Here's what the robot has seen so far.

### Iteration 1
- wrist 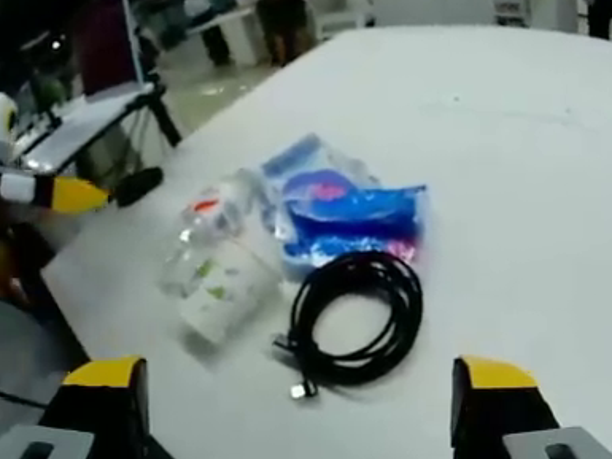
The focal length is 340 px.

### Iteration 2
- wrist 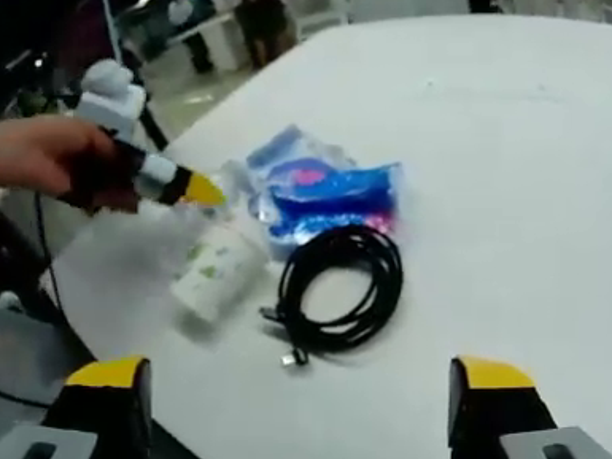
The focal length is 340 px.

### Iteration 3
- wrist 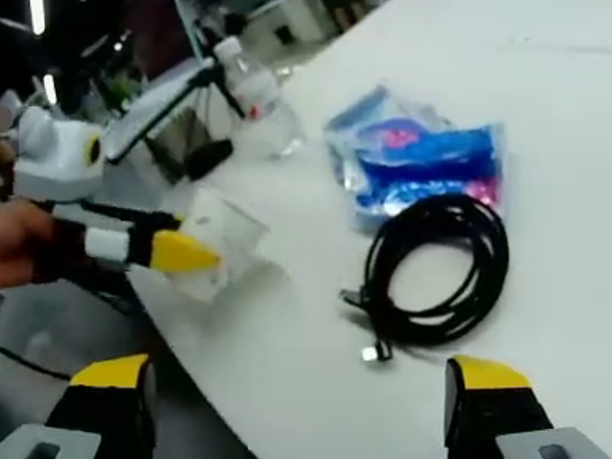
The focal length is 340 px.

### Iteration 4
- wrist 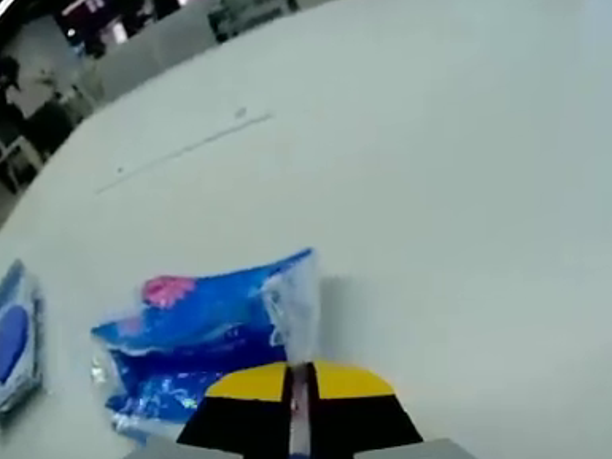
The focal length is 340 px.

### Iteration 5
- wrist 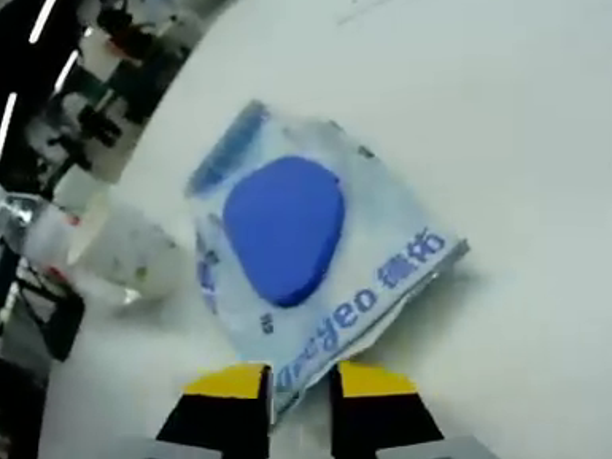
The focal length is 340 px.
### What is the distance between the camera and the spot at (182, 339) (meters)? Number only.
0.21

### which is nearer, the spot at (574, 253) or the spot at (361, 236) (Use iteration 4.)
spot at (574, 253)

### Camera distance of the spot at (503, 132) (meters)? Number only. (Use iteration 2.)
0.36

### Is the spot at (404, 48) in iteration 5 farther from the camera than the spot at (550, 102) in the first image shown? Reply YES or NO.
NO.

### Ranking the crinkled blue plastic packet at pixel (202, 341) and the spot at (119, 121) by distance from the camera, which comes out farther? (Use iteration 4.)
spot at (119, 121)

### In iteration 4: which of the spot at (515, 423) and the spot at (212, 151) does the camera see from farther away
spot at (212, 151)

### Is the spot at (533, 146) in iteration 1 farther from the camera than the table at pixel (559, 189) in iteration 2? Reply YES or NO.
YES.

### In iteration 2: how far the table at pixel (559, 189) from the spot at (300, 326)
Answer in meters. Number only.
0.29

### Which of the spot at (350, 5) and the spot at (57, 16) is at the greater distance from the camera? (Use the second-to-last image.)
spot at (57, 16)

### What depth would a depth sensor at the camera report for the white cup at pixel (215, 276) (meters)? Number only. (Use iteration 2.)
0.27

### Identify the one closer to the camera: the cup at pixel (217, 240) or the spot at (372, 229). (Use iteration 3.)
cup at pixel (217, 240)

